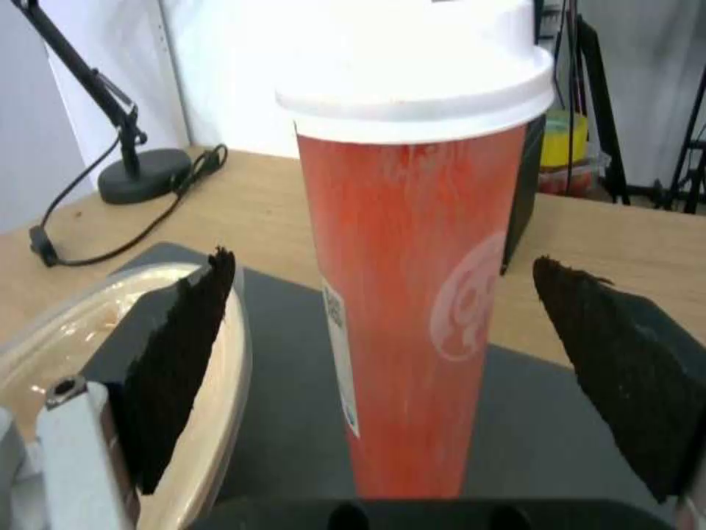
(1) What's the depth of pixel (183, 205) in this frame?
1: 34 centimeters
2: 13 centimeters
3: 21 centimeters
4: 54 centimeters
Solution: 4
(2) How far from the camera would you say pixel (647, 45) is?
1: 208 centimeters
2: 107 centimeters
3: 406 centimeters
4: 791 centimeters
Solution: 1
(3) What's the distance to pixel (21, 221) from the camera position?
1: 140 centimeters
2: 233 centimeters
3: 84 centimeters
4: 50 centimeters
Solution: 3
(4) the depth at pixel (439, 330)?
1: 6 centimeters
2: 11 centimeters
Solution: 2
(5) What's nearer the camera in this picture, pixel (596, 298) or pixel (555, 416)?
1: pixel (555, 416)
2: pixel (596, 298)
Solution: 2
(6) need distance pixel (596, 298) to pixel (142, 283)
1: 27 centimeters
2: 50 centimeters
Solution: 1
